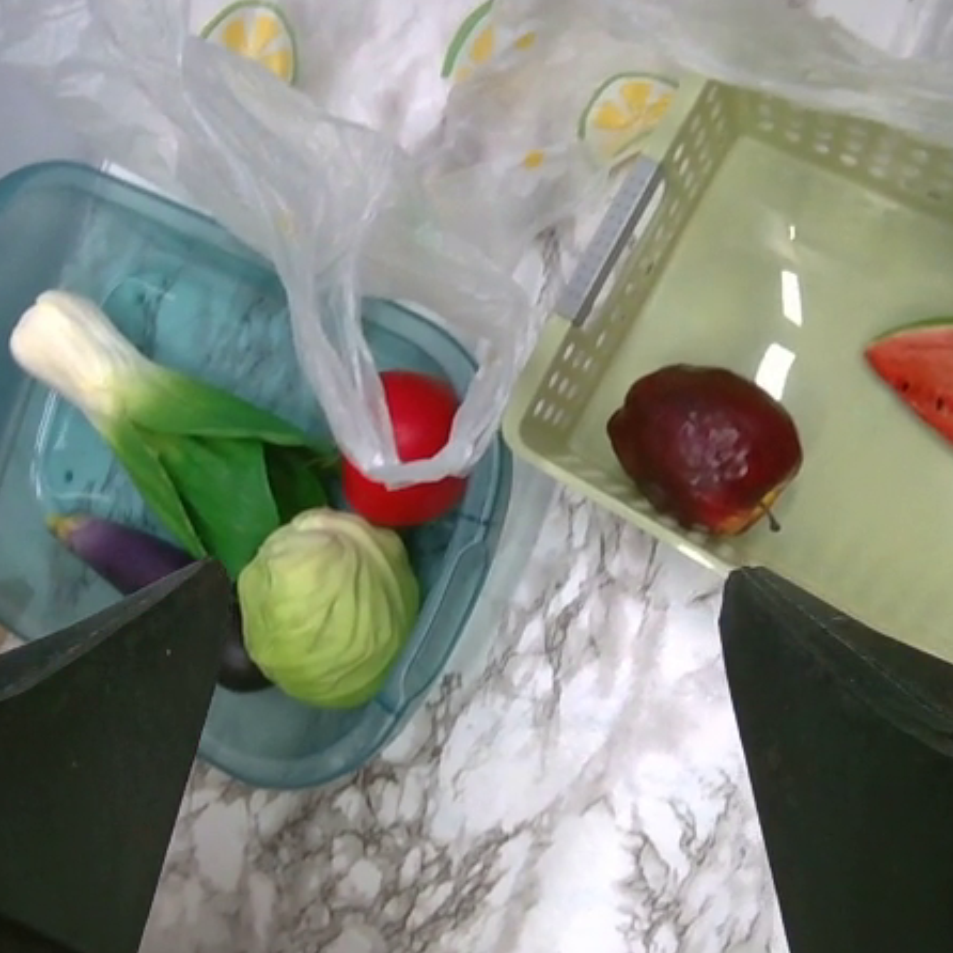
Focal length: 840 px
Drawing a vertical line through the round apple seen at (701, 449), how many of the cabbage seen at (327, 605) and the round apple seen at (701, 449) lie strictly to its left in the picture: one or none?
one

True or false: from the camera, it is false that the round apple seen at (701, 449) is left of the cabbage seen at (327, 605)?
true

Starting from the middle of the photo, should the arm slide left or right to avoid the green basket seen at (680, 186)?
left

